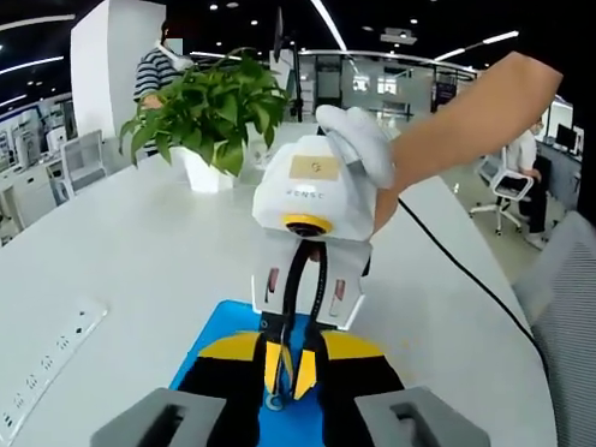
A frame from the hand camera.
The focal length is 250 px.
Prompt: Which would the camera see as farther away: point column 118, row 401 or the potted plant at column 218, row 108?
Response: The potted plant at column 218, row 108

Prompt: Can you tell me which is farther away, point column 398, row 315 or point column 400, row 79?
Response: Point column 400, row 79

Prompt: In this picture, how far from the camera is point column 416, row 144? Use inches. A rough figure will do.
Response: 8 in

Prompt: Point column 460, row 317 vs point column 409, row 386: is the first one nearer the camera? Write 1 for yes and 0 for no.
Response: 0

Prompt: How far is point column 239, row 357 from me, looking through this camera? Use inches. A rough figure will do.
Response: 3 in

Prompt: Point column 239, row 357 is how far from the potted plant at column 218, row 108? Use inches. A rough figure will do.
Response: 18 in

